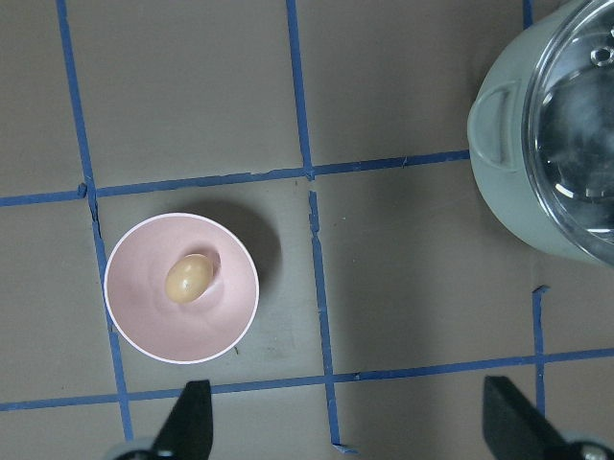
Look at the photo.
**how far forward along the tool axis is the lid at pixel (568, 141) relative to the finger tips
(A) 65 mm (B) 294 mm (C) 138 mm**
B

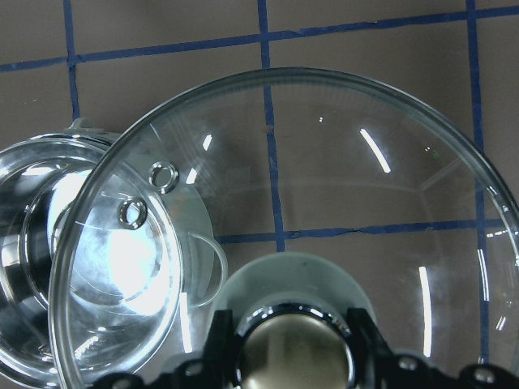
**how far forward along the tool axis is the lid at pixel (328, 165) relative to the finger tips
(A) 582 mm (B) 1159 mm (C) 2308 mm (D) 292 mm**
D

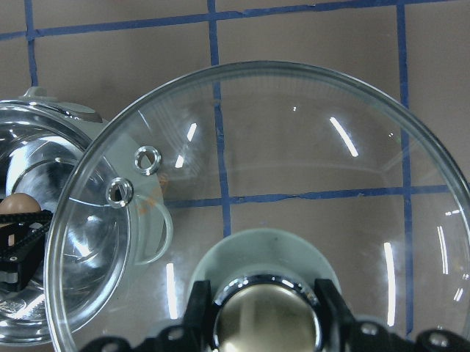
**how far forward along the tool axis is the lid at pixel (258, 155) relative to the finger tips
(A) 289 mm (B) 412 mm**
A

